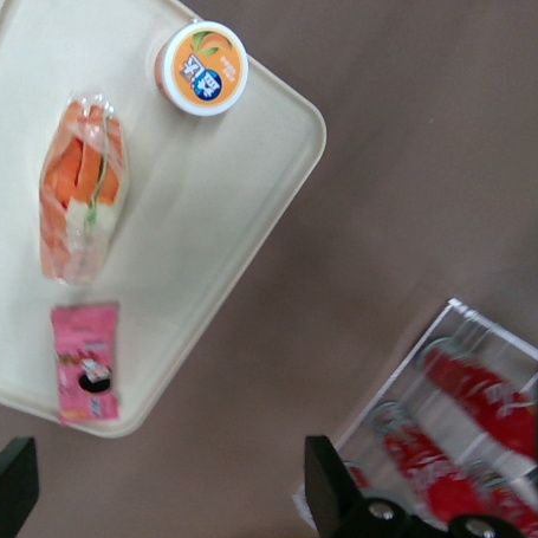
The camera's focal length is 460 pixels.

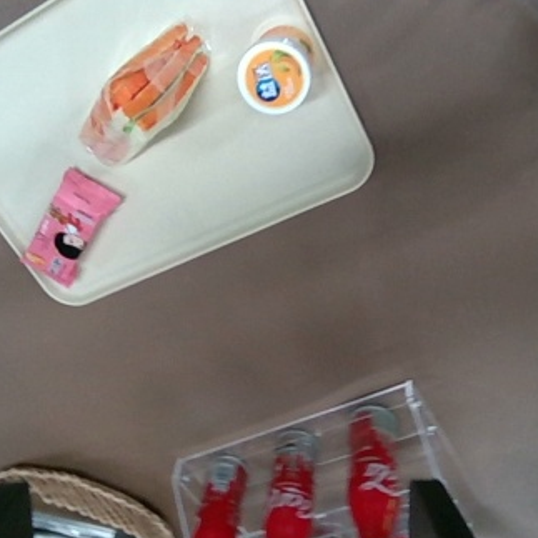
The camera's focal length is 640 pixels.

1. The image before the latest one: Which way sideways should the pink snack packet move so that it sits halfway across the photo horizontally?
right
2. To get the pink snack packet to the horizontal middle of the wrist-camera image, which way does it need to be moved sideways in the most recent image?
right
